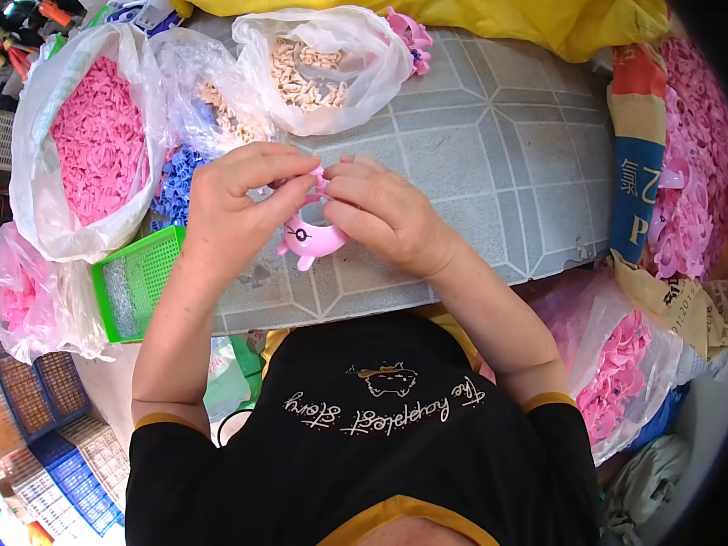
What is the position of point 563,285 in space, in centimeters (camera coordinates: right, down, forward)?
(41.0, 2.7, 46.0)

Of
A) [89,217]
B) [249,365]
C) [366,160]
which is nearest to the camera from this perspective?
[366,160]

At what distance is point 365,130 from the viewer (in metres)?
0.314

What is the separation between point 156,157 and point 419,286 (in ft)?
1.288

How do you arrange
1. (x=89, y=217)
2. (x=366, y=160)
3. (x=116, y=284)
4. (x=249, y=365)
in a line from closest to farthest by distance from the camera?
(x=366, y=160) < (x=89, y=217) < (x=116, y=284) < (x=249, y=365)

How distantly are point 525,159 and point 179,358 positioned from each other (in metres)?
0.467

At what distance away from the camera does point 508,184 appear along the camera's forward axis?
310 mm

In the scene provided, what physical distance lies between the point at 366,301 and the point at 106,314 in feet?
1.520

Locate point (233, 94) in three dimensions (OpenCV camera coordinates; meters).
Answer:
(-0.150, -0.215, 0.255)

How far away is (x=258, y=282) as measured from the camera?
1.113 ft

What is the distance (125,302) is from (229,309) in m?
0.219

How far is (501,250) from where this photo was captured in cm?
32.2

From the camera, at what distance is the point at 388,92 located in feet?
0.903

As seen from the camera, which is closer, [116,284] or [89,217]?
[89,217]

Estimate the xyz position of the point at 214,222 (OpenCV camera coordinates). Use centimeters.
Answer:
(-9.8, -3.3, 16.2)

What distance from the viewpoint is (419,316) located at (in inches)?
16.64

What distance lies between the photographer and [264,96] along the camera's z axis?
0.273 m

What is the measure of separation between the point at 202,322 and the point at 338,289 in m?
0.168

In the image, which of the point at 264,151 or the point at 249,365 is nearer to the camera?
the point at 264,151

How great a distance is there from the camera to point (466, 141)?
309mm

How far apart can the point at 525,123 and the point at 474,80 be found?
0.091 metres

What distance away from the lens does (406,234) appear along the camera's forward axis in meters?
0.213
